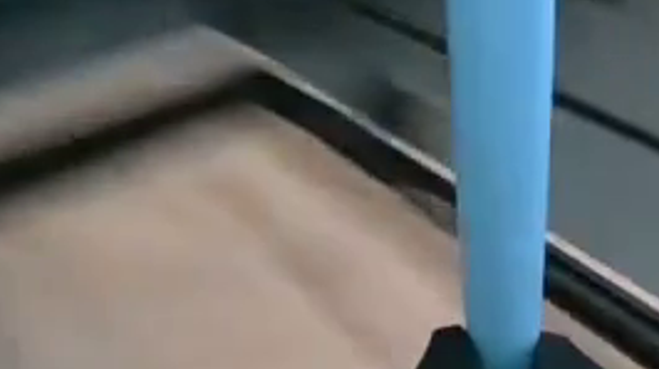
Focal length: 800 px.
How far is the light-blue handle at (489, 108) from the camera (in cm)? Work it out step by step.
Physical span: about 1.1 cm
Edge pixels: (452, 108), (551, 108)
Apparent span = 551 - 452 = 99 px
Depth = focal length * physical span / apparent span = 800 * 1.1 / 99 = 8.9 cm
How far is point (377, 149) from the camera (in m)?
0.56
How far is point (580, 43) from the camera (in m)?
2.72
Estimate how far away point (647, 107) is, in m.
2.33
